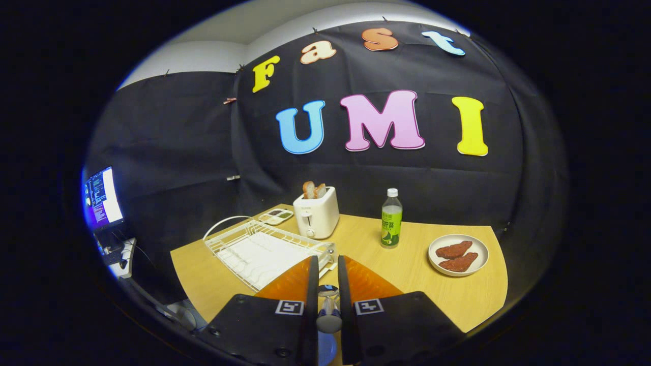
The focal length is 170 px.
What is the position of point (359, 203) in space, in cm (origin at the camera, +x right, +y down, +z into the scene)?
(13.9, 7.6, 78.9)

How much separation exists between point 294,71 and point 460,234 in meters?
1.192

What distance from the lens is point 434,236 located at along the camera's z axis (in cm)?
48.0

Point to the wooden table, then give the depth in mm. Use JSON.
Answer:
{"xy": [407, 264], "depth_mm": 389}

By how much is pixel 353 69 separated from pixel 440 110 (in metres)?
0.457

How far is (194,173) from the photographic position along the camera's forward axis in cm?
81.1

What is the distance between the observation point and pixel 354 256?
47.8 centimetres

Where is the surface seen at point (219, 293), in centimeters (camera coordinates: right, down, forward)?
(-31.2, 33.5, 29.6)

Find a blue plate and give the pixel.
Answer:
(326, 351)

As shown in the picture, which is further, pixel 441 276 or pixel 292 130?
pixel 292 130

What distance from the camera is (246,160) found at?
3.484 feet

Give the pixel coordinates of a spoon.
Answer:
(329, 308)

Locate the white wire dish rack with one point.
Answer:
(259,249)

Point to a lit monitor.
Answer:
(104, 198)

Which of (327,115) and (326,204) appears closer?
(326,204)

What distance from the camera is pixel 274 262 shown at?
454mm

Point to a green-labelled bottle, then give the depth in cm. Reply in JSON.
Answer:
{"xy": [391, 219], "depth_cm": 44.3}

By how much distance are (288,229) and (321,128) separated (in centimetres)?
55.5

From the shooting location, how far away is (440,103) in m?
0.489

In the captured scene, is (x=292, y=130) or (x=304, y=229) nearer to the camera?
(x=304, y=229)

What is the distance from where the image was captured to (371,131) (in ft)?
2.155

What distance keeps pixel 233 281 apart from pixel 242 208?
88.9 cm

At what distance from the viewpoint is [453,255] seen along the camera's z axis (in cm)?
34.4
